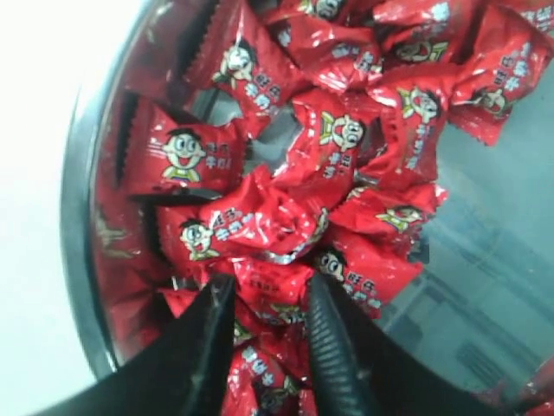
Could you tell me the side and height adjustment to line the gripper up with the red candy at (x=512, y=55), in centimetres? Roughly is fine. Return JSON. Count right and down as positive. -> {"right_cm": 7, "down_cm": -7}
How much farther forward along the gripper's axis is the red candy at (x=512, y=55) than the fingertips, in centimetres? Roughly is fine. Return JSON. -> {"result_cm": 3}
